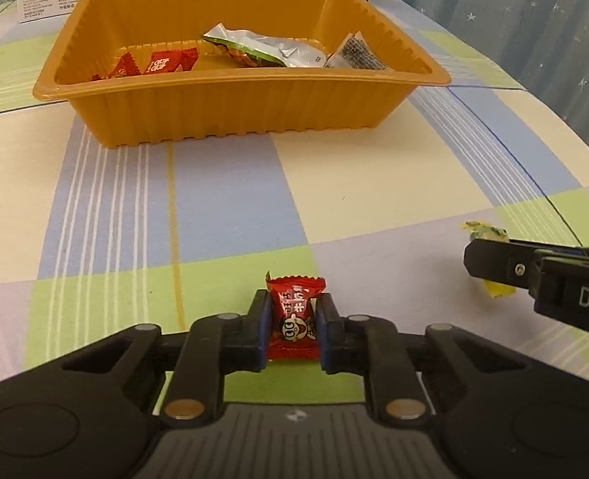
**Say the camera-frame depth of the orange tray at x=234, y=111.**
From the viewpoint of this photo, the orange tray at x=234, y=111 is 0.227 m away.

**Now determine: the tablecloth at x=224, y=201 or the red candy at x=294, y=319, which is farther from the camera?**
In terms of distance to the camera, between the tablecloth at x=224, y=201 and the red candy at x=294, y=319 the larger belongs to the tablecloth.

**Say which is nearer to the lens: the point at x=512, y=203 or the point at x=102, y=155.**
Measured from the camera, the closer of the point at x=512, y=203 and the point at x=102, y=155 is the point at x=102, y=155.

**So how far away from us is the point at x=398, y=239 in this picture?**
The range from the camera to the point at x=398, y=239 is 0.217 m.

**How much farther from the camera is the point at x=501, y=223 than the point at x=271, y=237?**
Behind the point at x=271, y=237, at a greater camera distance, sits the point at x=501, y=223, by 0.036 m.

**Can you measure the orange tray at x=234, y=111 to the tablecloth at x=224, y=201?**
The segment joining the orange tray at x=234, y=111 and the tablecloth at x=224, y=201 has a length of 0.060 m.

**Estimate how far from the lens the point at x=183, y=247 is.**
Seen from the camera, the point at x=183, y=247 lies at a depth of 0.192 m.

